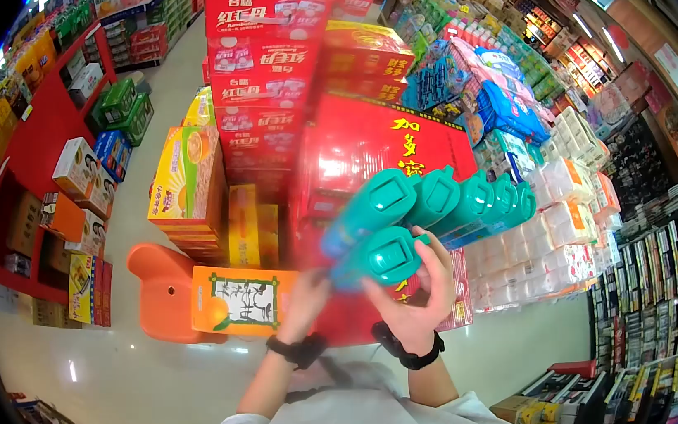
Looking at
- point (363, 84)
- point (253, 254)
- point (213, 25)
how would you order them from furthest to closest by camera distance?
point (253, 254)
point (363, 84)
point (213, 25)

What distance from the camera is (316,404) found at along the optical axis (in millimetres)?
289

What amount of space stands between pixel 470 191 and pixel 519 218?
0.142 metres

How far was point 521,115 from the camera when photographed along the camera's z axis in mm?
1257

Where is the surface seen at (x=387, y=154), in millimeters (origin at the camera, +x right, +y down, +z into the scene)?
(99, -119, 511)

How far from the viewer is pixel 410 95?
195.2 cm

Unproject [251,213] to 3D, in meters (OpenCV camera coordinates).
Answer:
(-0.341, 0.004, 0.947)

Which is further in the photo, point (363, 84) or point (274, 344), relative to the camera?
point (363, 84)

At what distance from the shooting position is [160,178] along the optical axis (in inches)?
25.57

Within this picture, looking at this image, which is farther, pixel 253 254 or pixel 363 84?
pixel 253 254

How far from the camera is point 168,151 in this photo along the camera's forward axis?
0.688 m

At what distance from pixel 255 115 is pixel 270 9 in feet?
1.152

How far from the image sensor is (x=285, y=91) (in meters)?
0.624

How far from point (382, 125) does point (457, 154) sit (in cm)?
20.7

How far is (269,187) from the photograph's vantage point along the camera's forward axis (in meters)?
1.123

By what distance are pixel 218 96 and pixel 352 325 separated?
661mm

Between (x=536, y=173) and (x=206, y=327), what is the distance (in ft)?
4.833

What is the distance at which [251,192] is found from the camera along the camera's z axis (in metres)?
0.972

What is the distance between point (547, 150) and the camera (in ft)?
4.136

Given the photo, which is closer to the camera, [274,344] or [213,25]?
[274,344]

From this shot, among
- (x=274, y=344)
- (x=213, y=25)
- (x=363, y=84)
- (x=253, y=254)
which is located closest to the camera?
(x=274, y=344)

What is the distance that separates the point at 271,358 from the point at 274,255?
2.667 feet

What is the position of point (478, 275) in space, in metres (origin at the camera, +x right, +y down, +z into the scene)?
(0.769, 0.351, 1.220)
